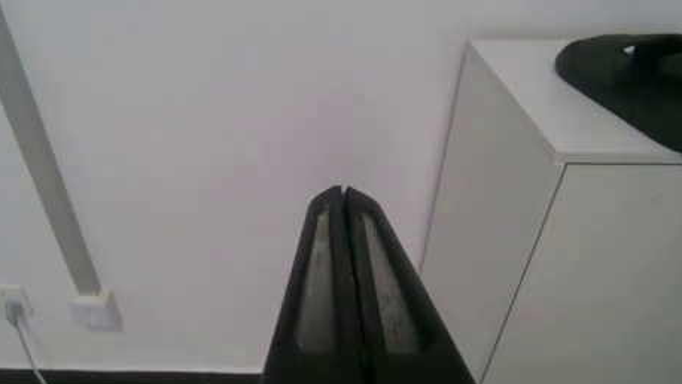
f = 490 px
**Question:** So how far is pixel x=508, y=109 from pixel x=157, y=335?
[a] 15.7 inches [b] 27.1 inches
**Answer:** b

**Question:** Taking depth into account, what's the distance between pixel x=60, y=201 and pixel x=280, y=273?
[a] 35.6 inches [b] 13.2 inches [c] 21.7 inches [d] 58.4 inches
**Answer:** b

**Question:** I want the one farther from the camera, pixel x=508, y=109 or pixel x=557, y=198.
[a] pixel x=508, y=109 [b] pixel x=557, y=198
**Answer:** a

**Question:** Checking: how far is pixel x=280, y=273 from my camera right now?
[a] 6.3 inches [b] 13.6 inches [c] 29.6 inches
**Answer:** c

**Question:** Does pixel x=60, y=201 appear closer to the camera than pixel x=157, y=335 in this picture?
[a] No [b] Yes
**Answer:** b

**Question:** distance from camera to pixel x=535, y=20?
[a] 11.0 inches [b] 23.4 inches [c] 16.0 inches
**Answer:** b

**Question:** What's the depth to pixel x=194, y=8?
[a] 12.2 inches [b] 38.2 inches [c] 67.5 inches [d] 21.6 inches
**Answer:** d

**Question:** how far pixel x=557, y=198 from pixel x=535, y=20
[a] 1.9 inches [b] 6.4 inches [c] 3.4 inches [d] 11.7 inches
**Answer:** d

